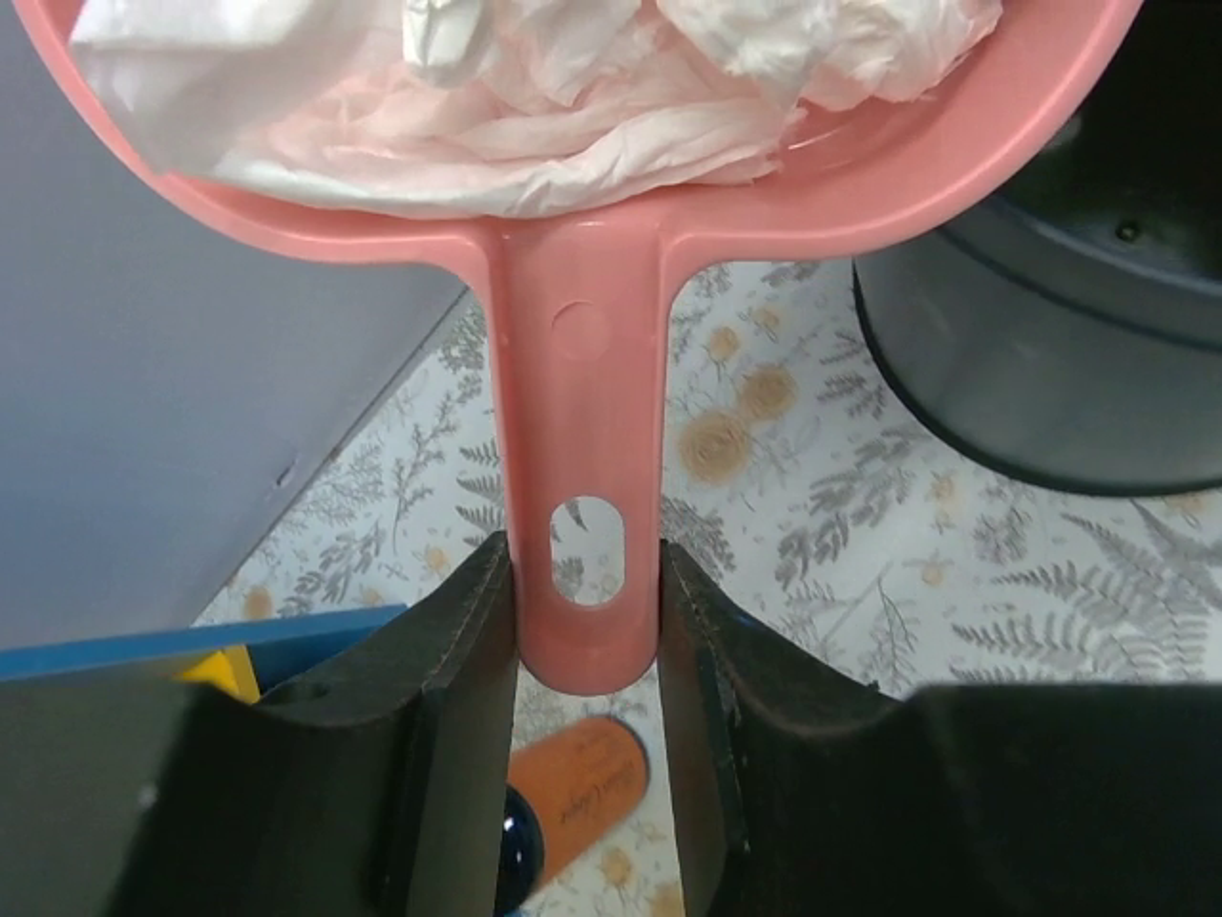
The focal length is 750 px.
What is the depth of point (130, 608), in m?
0.53
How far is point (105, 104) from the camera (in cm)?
8.5
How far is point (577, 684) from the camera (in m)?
0.13
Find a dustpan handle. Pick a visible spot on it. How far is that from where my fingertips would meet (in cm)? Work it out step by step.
Where the fingertips would meet: pixel (589, 556), depth ≈ 14.9 cm
Dustpan handle: pixel (575, 297), depth ≈ 10.9 cm
Ahead = object depth - fingertip depth = 10.9 - 14.9 = -4.0 cm
Right of the fingertips ≈ -0.2 cm
Down from the fingertips ≈ -4.2 cm
Total distance = sqrt(ahead^2 + right^2 + down^2) = sqrt((-4.0)^2 + (-0.2)^2 + (-4.2)^2) = 5.8 cm
